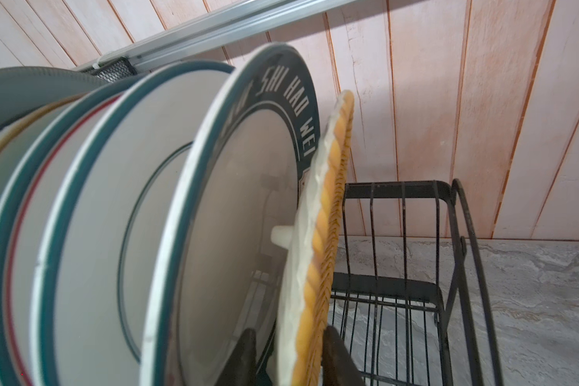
the black dish rack @ (374, 302) distance to camera	15.2 inches.
sideways move to the black dish rack @ (374, 302)	Right 5.2 inches.
